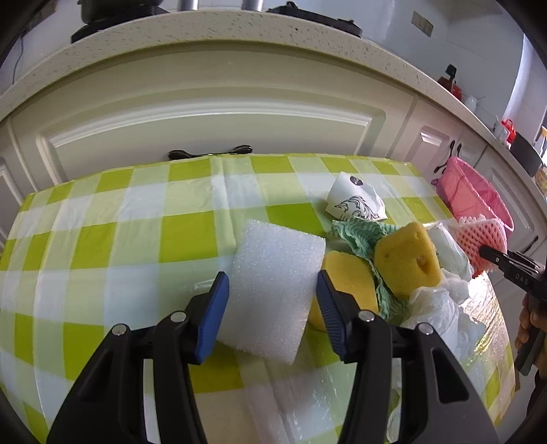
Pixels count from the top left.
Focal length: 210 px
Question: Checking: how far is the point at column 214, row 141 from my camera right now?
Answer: about 0.289 meters

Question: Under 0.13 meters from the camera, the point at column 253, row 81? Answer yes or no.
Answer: no

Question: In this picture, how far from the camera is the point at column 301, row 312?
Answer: about 0.111 meters

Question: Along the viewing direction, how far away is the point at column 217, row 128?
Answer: about 0.274 meters

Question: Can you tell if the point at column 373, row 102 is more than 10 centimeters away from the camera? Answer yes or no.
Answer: yes

